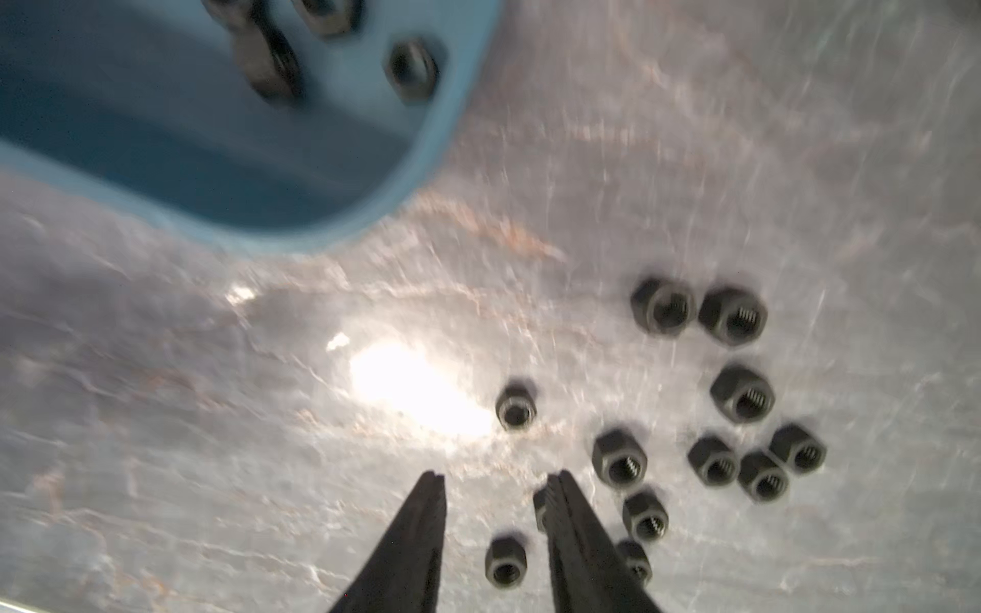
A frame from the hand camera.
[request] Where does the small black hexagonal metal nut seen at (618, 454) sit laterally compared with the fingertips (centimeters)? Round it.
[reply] 6 cm to the right
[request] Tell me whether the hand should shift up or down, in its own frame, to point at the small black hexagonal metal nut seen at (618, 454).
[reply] down
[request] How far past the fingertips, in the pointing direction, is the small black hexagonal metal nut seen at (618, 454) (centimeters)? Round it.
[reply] about 6 cm
